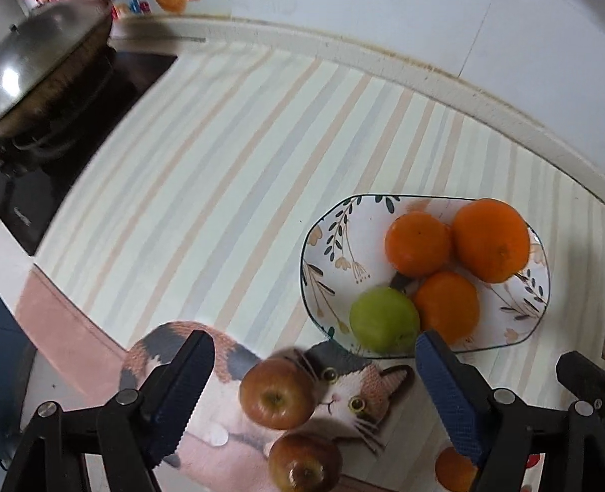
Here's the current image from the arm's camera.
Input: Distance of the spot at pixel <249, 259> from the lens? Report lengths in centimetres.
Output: Roughly 31.0 cm.
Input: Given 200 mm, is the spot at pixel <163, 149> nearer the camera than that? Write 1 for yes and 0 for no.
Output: 0
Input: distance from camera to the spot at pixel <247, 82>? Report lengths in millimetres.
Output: 398 mm.
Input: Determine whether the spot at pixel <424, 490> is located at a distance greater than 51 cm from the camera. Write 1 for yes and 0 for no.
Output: 0
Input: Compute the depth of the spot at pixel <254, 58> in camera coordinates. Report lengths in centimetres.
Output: Depth: 41.8 cm.
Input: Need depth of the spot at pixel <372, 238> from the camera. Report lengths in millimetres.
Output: It's 302 mm away.
